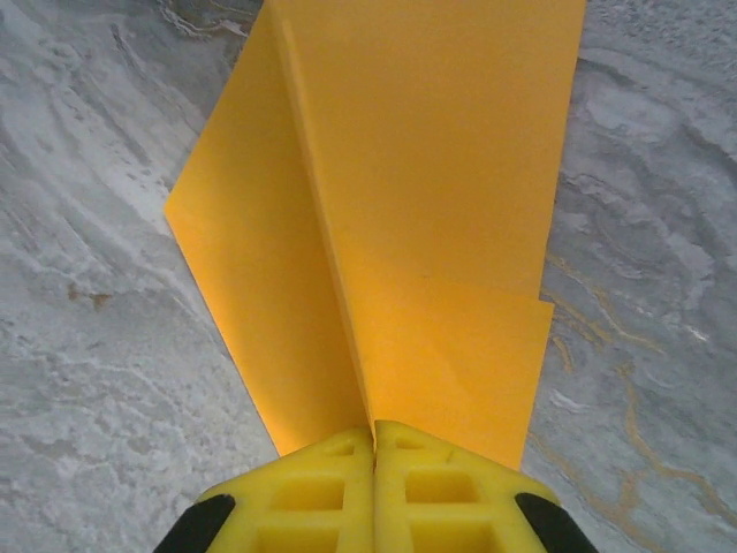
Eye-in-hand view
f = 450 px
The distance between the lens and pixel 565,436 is 97 mm.
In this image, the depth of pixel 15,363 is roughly 107 mm.
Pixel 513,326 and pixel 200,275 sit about 77 mm from each other.
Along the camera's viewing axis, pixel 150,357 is 107 mm out.
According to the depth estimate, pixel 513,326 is 103 mm from the camera.
